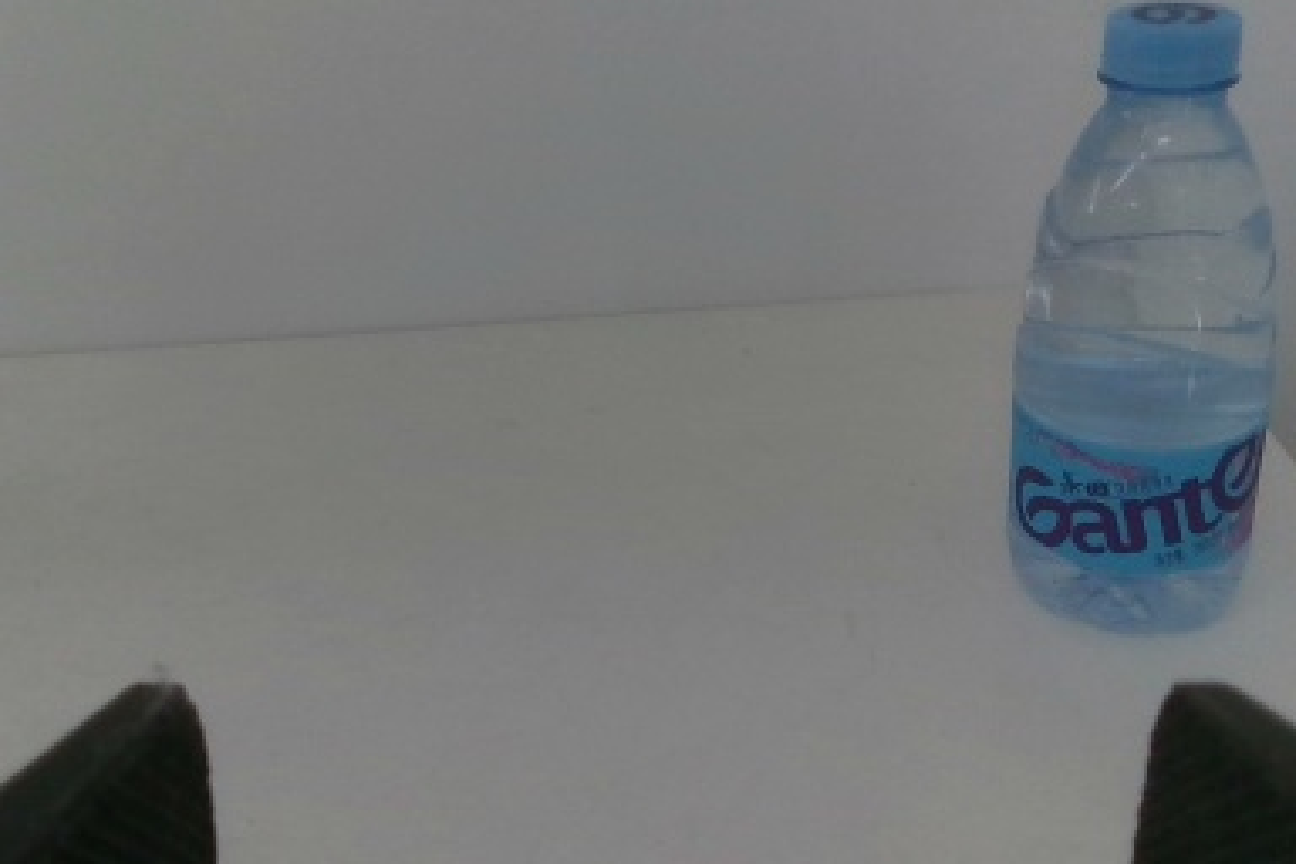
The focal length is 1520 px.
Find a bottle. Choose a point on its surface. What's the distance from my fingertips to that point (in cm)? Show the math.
Where the fingertips would meet: at (666, 810), depth ~ 11.9 cm
Bottle: at (1145, 342), depth ~ 37.7 cm
Forward = object depth - fingertip depth = 37.7 - 11.9 = 25.8 cm
Right of the fingertips ~ 13.4 cm
Down from the fingertips ~ -4.6 cm
Total distance = sqrt(forward**2 + right**2 + down**2) = sqrt(25.8**2 + 13.4**2 + (-4.6)**2) = 29.4 cm
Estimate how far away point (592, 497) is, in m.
0.495
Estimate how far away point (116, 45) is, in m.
0.570
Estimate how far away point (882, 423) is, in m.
0.524
